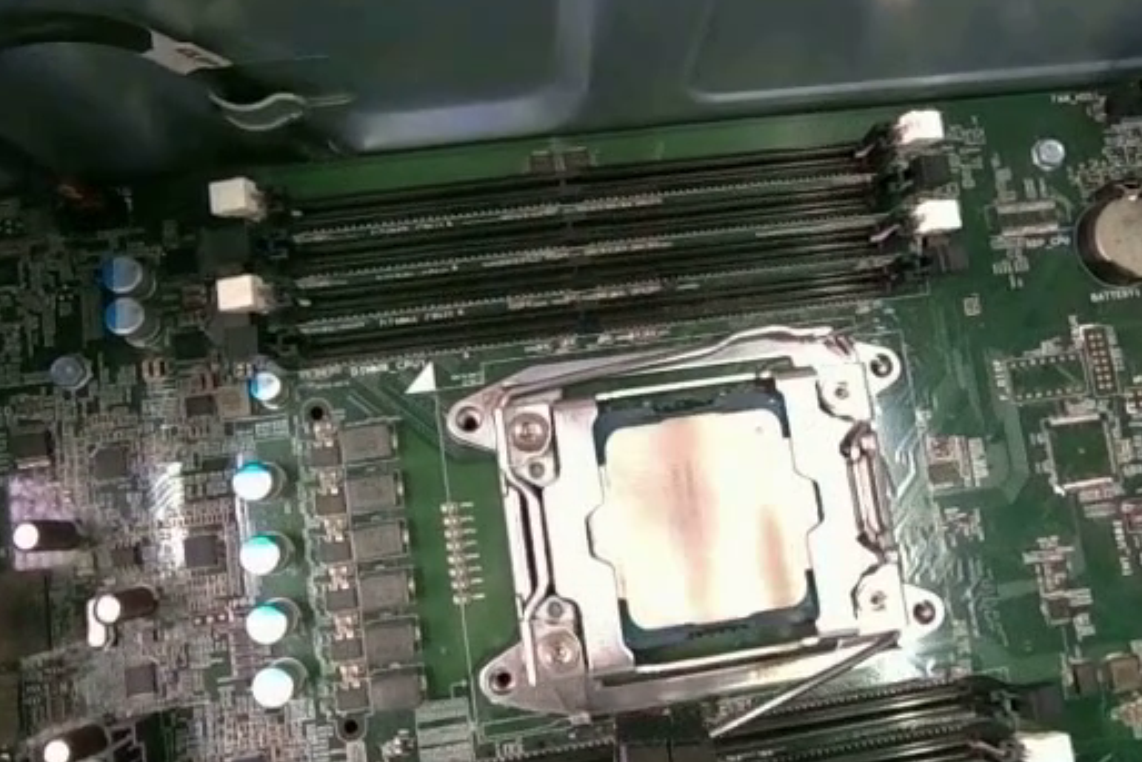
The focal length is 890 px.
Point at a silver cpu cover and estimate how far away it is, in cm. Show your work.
Location: (698, 492)
Edge pixels: (511, 549), (888, 488)
Span in pixels = sqrt((888 - 511)^2 + (549 - 488)^2) = 382 px
Physical span ≈ 8.3 cm
Depth = focal length * physical span / span in pixels = 890 * 8.3 / 382 = 19.3 cm
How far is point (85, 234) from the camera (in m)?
0.19
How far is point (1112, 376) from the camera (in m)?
0.21
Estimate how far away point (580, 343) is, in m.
0.20
